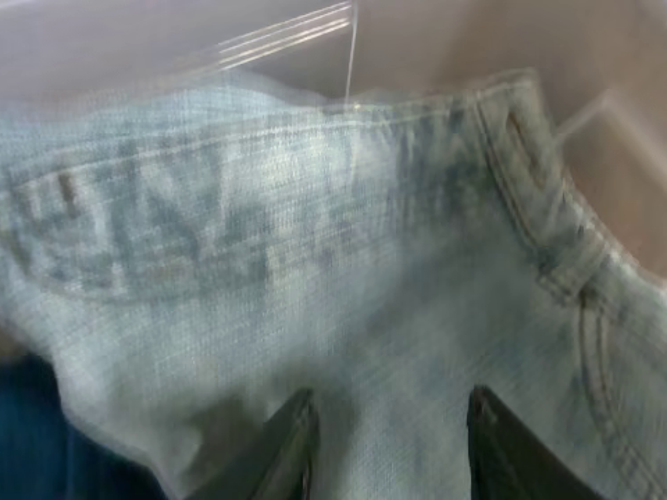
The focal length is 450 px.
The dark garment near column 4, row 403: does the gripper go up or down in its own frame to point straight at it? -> Down.
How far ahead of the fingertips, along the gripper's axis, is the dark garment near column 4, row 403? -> 26 mm.
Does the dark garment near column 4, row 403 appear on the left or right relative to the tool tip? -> Left.
